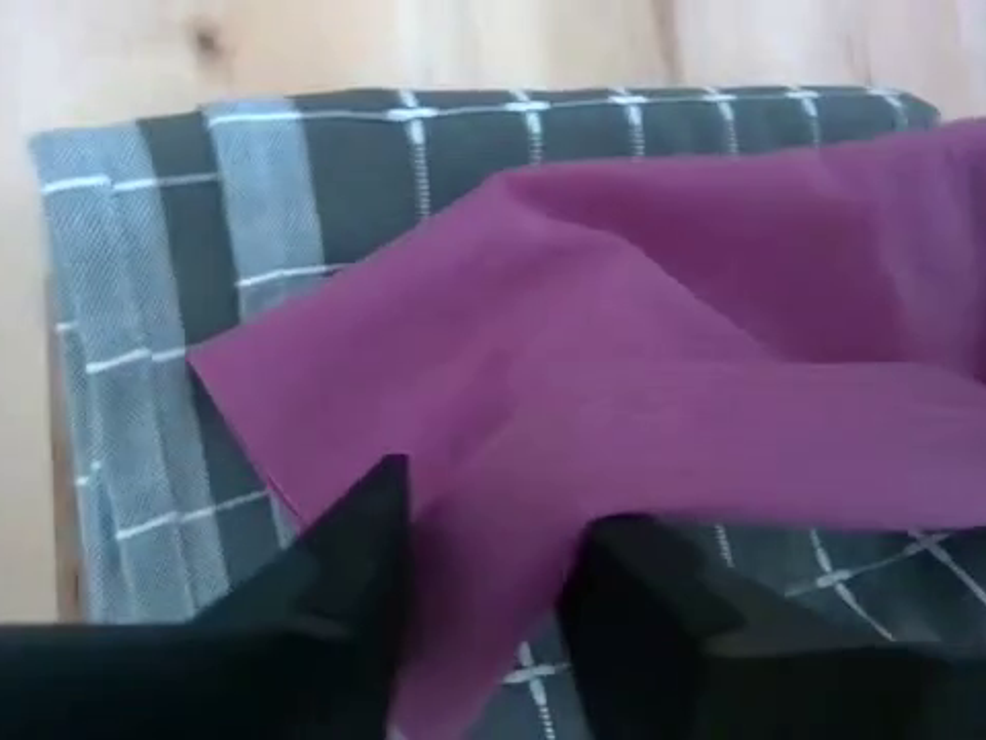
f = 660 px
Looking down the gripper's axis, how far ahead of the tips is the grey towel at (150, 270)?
3.6 cm
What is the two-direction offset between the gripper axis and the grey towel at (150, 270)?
6.5 cm to the left, 2.8 cm up
